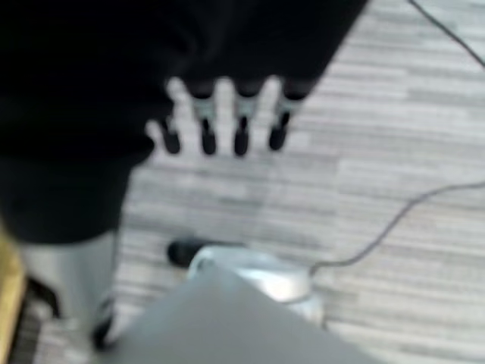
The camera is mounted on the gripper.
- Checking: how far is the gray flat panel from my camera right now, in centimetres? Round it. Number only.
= 20
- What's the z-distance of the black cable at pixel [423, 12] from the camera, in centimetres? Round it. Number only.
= 63
